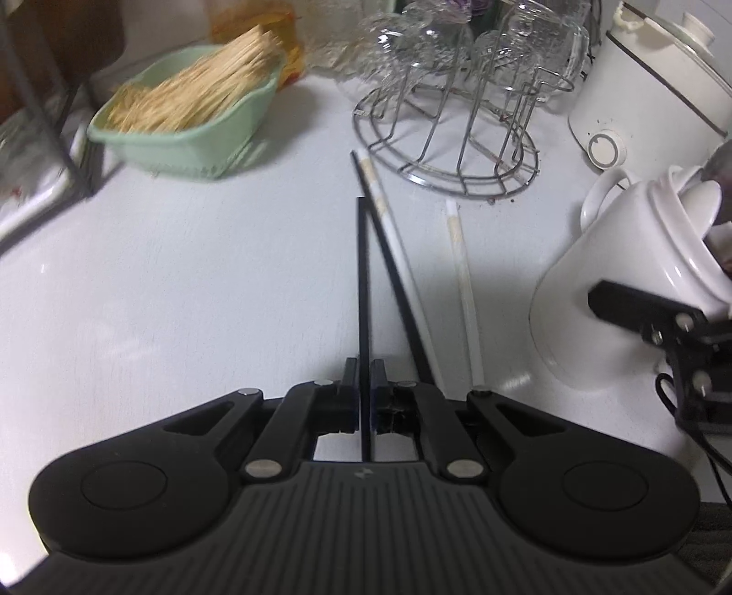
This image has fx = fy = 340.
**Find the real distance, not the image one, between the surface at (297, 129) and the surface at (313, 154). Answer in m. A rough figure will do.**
About 0.04 meters, straight-line.

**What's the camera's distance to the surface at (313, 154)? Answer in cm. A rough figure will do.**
It's 25 centimeters away.

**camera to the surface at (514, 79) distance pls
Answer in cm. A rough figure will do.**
The surface at (514, 79) sits about 24 centimeters away.

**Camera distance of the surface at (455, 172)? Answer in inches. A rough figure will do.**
Around 10 inches.

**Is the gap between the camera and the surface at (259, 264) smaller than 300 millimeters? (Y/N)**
Y

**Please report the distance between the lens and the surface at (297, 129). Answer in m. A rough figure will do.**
Roughly 0.27 meters.

